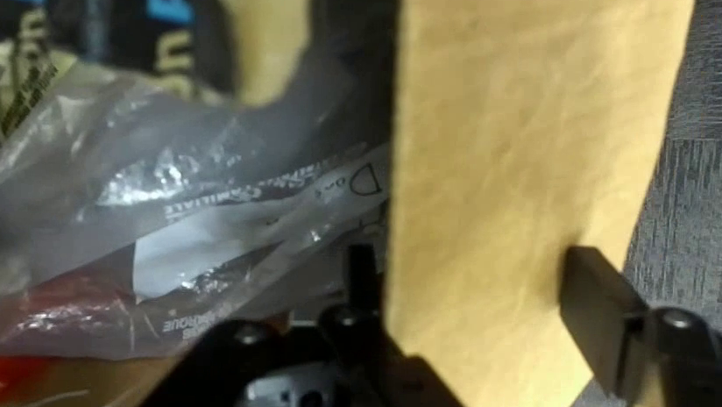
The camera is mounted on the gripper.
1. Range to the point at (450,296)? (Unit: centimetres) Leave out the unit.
13.5
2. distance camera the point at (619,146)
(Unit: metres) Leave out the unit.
0.169
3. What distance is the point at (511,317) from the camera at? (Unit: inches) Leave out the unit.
6.3
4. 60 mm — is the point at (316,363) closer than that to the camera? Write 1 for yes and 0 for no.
0
